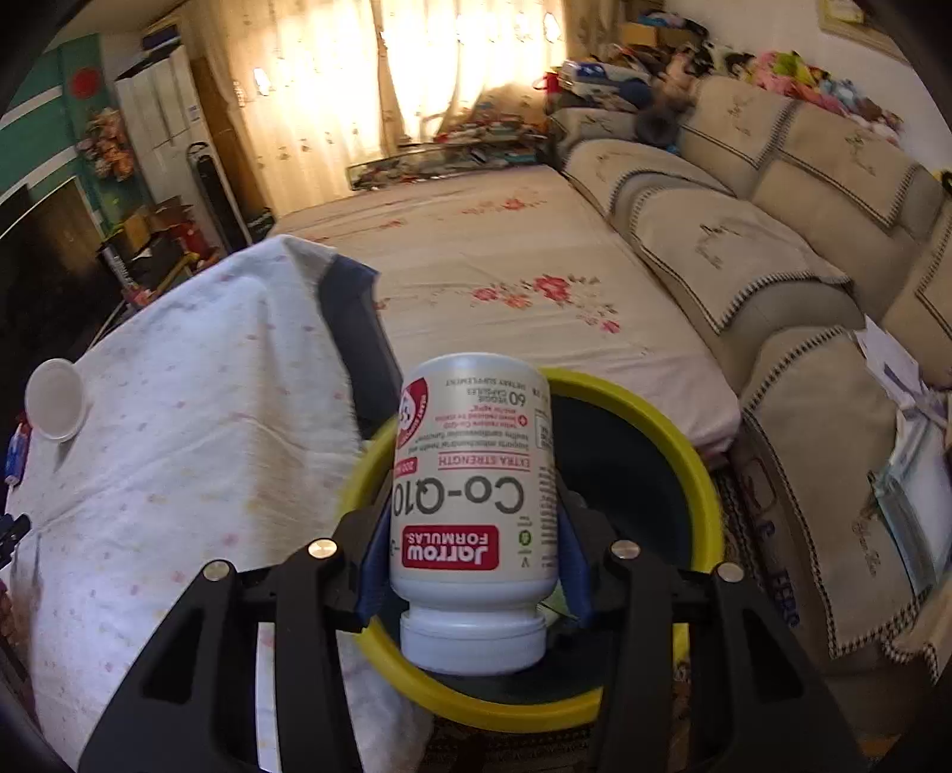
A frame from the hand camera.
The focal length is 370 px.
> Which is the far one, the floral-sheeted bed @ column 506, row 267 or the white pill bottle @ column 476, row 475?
floral-sheeted bed
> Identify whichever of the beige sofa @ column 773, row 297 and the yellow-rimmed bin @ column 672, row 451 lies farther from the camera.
beige sofa
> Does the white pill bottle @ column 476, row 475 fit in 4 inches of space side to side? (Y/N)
Y
